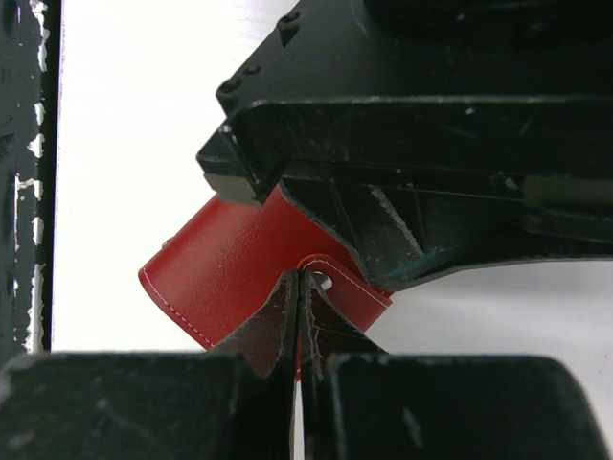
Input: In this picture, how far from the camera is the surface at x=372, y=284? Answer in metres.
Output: 0.143 m
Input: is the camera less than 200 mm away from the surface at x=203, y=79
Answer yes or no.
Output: yes
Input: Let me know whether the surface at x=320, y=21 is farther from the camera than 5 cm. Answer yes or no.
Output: yes
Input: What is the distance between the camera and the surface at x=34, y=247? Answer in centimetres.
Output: 16.7 cm
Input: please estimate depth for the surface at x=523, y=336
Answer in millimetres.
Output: 187 mm
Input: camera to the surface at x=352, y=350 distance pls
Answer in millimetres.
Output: 80 mm
